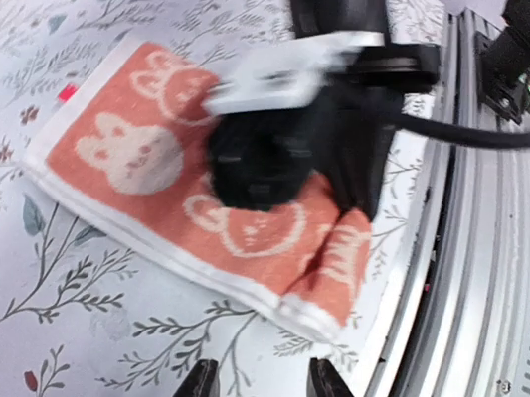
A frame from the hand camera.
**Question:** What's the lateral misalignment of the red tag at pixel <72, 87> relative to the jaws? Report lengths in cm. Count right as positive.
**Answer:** -14.3

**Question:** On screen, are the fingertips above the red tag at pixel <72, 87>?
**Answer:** no

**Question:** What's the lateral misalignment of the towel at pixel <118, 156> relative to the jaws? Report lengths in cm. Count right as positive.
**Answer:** -8.6

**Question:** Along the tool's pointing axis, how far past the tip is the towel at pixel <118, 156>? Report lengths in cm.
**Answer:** 11.8

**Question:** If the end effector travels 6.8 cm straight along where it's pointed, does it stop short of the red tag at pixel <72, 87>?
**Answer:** yes

